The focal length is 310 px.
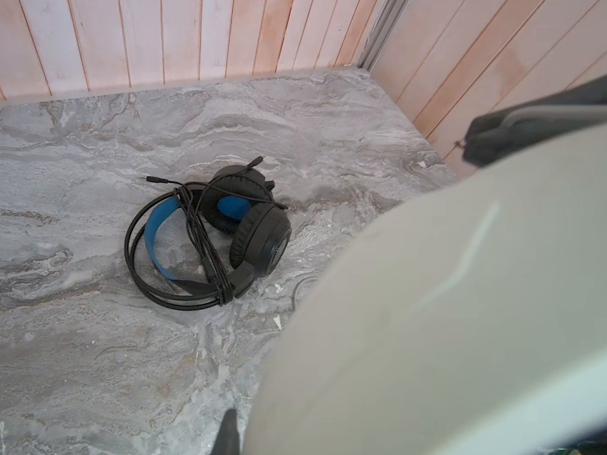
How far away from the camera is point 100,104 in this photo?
0.508 meters

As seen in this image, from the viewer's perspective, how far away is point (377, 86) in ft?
2.811

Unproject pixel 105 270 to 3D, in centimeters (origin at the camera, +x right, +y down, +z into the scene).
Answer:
(-26.7, 5.4, 37.1)

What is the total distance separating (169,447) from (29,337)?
0.203m

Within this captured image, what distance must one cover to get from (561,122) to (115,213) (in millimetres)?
469

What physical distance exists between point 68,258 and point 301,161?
0.426 meters

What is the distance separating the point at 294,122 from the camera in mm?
669

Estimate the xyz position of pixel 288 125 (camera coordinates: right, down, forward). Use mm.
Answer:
(-38, -197, 657)

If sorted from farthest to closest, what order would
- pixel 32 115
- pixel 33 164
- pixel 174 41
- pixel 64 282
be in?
1. pixel 174 41
2. pixel 32 115
3. pixel 33 164
4. pixel 64 282

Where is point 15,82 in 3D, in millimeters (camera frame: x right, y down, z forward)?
(-489, -232, 460)

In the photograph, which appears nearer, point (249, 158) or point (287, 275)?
point (287, 275)

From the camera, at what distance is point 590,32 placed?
0.621 metres

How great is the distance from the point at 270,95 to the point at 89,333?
56.3 cm

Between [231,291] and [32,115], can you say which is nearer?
[231,291]

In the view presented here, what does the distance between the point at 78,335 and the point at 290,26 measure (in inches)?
27.86

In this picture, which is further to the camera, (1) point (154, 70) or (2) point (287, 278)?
(1) point (154, 70)

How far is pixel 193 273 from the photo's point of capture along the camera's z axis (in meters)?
0.415

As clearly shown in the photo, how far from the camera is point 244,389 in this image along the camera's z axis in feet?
1.193

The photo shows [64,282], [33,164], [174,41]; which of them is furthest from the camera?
[174,41]

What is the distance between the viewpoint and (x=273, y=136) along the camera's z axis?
0.624 metres

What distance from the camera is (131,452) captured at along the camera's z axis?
0.287 m

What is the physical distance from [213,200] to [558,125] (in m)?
0.357

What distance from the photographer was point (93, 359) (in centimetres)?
31.5
